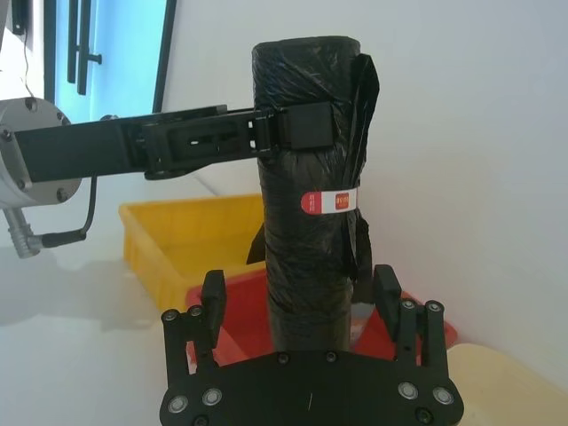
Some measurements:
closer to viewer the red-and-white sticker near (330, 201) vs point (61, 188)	the red-and-white sticker near (330, 201)
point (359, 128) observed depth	14 cm
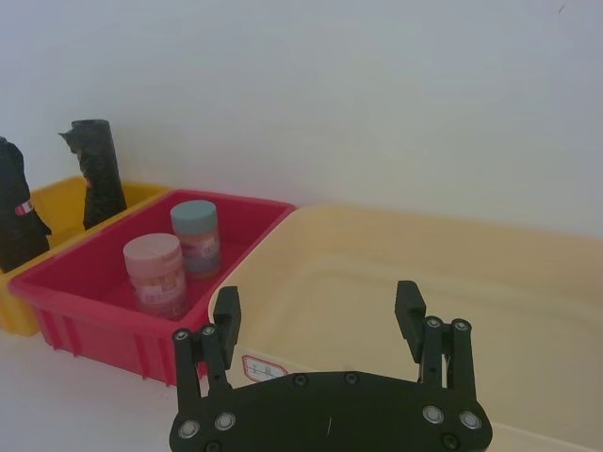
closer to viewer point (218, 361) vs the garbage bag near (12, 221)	point (218, 361)
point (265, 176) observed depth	46 cm
